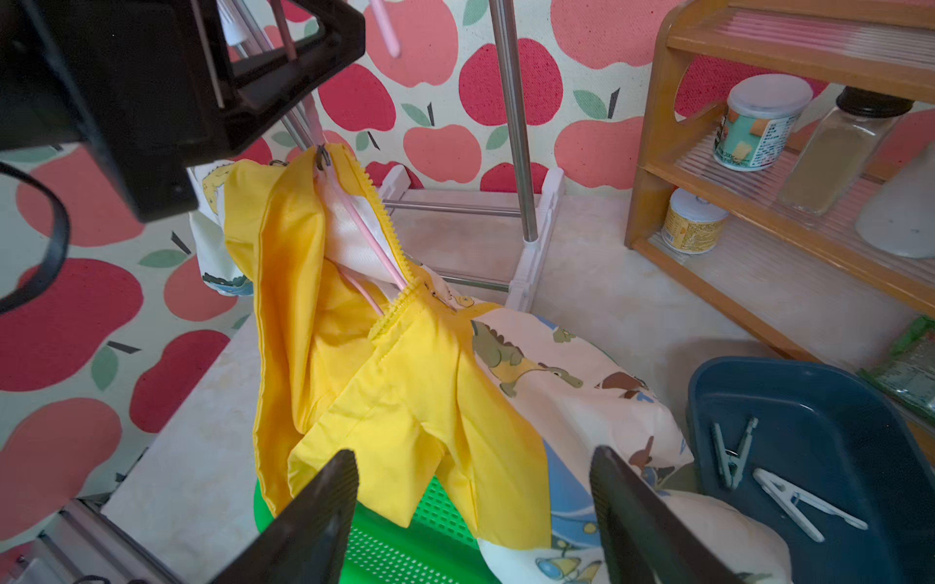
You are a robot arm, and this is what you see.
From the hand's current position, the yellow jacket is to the left.
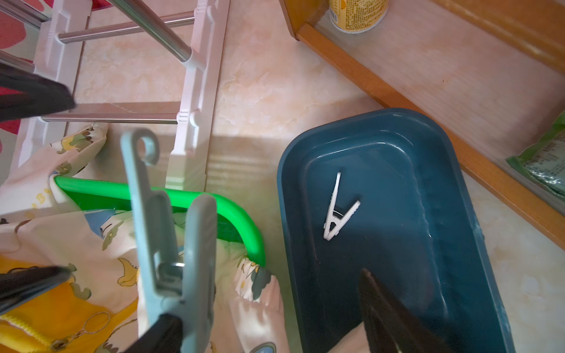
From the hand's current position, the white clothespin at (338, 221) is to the right.
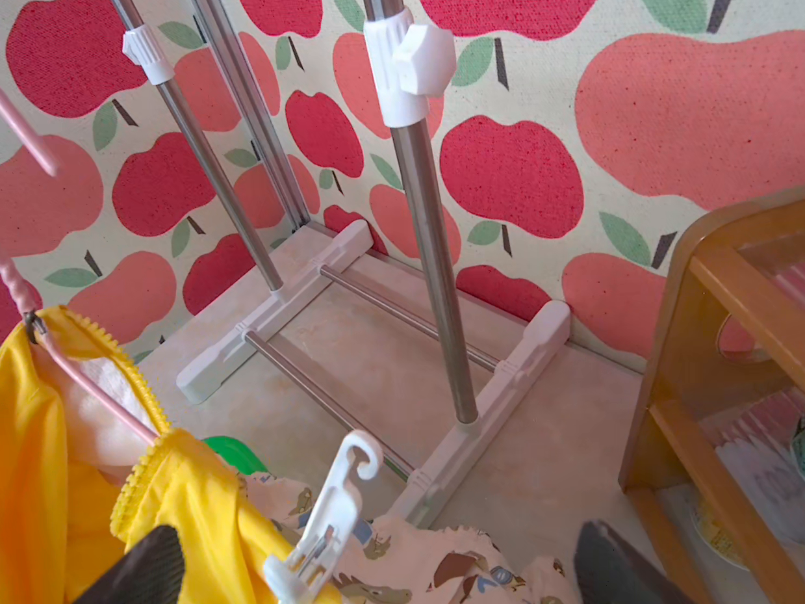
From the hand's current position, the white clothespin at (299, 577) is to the left.
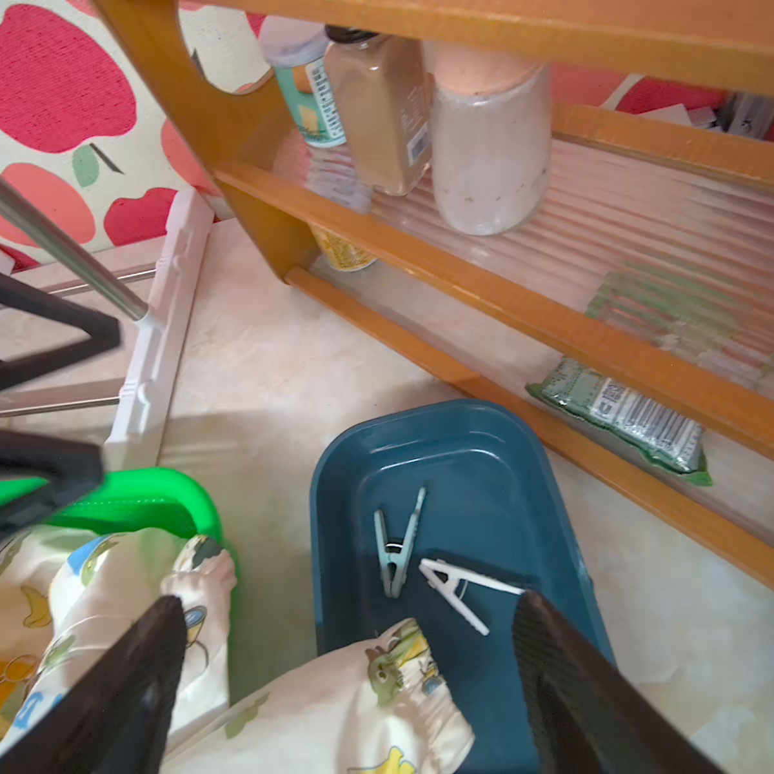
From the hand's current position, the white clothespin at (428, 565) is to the right.
